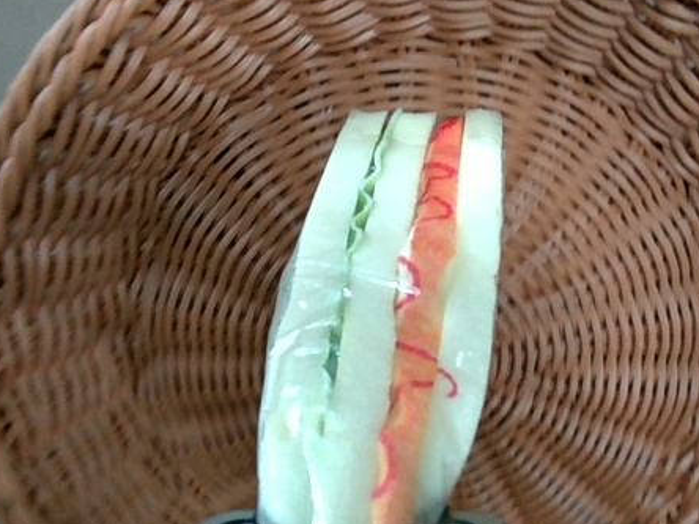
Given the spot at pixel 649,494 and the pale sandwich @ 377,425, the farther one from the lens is the spot at pixel 649,494.
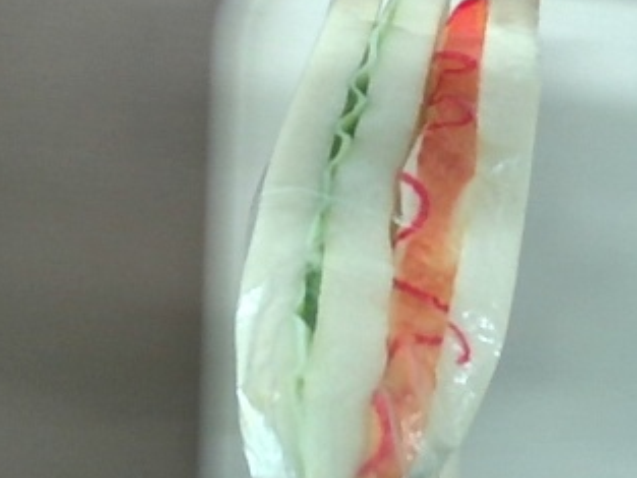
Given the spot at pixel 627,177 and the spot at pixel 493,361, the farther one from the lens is the spot at pixel 627,177.
